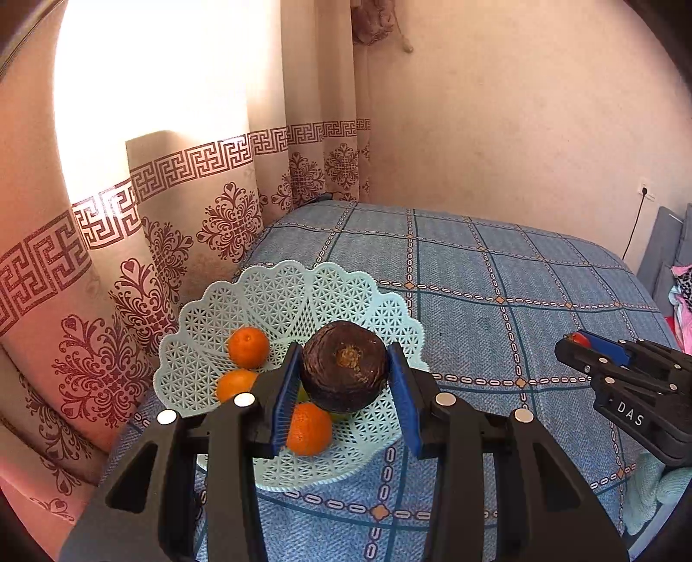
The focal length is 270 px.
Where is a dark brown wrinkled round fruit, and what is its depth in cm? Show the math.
Pixel: (344, 358)
Opposite edges: (304, 364), (388, 369)
Size in pixels = √((388 - 304)² + (369 - 364)²) = 84 px
Physical size ≈ 3.5 cm
Depth = focal length · physical size / size in pixels = 270 · 3.5 / 84 = 11.2 cm
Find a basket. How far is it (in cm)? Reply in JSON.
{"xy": [289, 301], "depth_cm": 27.2}
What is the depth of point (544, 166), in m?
0.820
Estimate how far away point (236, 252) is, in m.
0.411
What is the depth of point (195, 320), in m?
0.218
